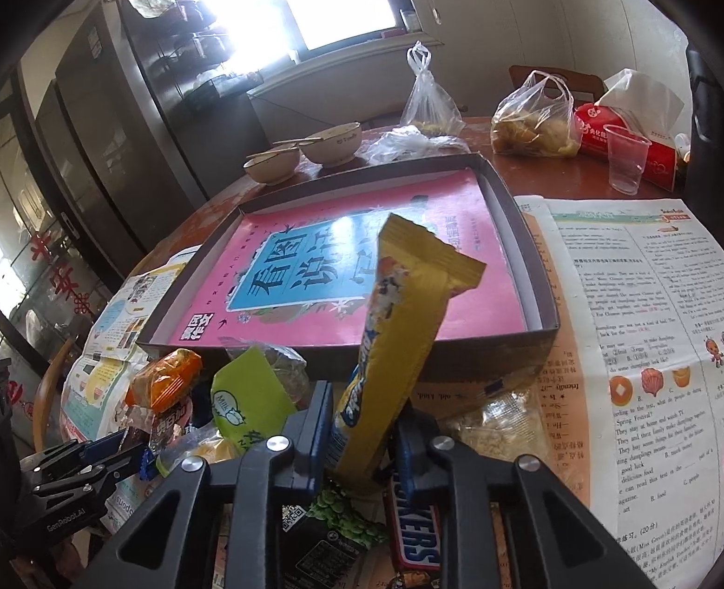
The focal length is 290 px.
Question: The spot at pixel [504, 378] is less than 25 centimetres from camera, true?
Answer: yep

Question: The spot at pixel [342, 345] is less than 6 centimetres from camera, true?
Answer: nope

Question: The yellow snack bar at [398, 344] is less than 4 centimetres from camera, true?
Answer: nope

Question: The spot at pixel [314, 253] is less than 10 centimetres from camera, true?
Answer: nope

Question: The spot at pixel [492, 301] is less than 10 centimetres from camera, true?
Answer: nope

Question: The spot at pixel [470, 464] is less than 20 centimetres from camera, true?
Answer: yep

